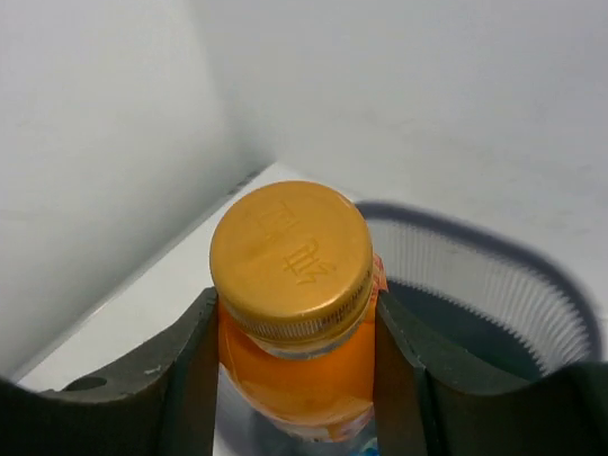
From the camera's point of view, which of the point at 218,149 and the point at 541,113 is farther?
the point at 218,149

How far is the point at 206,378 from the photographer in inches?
4.18

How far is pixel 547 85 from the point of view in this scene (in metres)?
0.441

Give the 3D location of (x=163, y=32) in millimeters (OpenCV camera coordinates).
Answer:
(-234, -326, 732)

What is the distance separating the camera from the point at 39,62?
61.2cm

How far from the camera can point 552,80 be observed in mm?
436

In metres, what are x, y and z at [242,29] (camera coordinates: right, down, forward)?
(-0.094, -0.302, 0.673)

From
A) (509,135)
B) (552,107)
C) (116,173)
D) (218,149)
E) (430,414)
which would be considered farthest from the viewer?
(218,149)

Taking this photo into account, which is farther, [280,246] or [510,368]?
[510,368]

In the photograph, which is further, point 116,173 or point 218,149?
point 218,149

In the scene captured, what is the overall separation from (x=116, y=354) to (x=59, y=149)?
1.082ft

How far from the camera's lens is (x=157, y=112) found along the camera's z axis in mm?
783

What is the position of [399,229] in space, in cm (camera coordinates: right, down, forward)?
(8.4, 0.1, 39.3)

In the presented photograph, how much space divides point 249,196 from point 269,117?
68.9cm

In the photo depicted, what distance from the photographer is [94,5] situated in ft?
2.084

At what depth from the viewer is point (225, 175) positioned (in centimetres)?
96.6

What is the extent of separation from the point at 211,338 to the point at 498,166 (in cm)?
51.3

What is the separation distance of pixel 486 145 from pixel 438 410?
0.525 metres

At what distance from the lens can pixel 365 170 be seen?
70.9 centimetres

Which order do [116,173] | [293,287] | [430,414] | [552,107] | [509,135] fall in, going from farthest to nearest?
[116,173] → [509,135] → [552,107] → [293,287] → [430,414]

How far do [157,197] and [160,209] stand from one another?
0.029 meters

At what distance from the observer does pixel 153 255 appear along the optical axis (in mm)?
898

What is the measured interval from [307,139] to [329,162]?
0.177 feet
